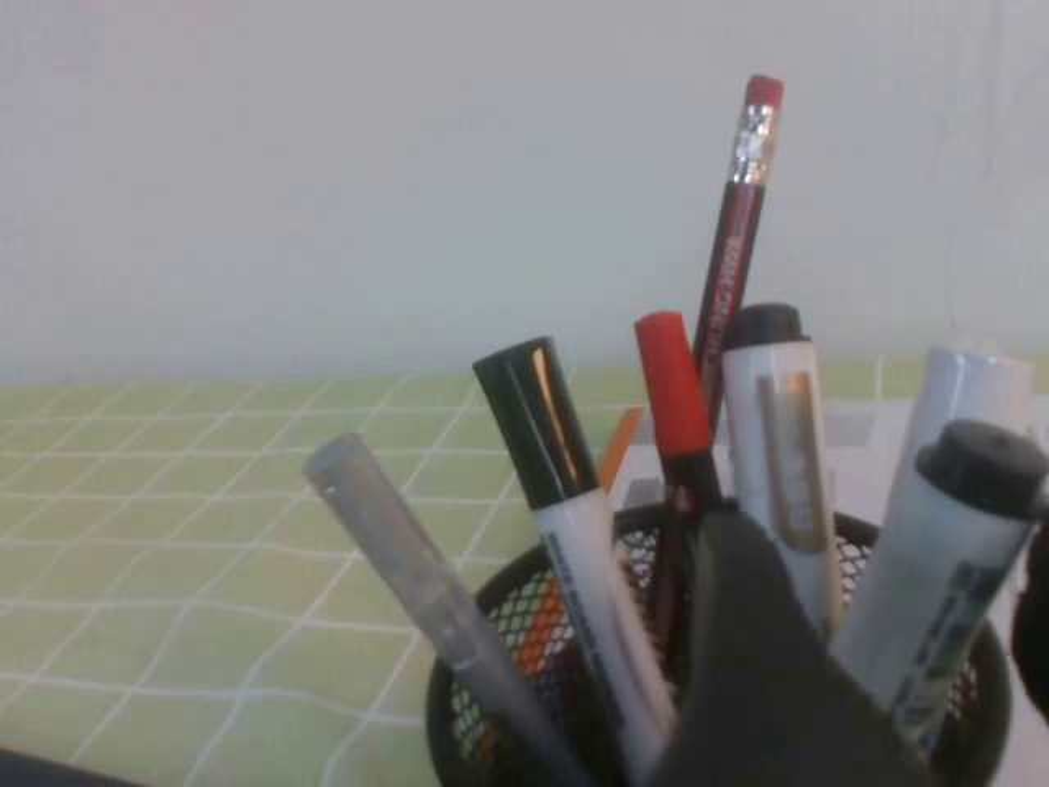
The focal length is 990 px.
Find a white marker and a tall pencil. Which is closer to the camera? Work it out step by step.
White marker: at (967, 532), depth: about 12.3 cm
Tall pencil: at (733, 230), depth: about 19.1 cm
Depths: 12.3 < 19.1
Closer to the camera: white marker
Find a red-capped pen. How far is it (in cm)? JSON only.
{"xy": [676, 395], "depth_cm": 18.5}
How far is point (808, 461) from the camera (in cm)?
17.8
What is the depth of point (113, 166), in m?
0.56
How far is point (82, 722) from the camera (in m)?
0.34
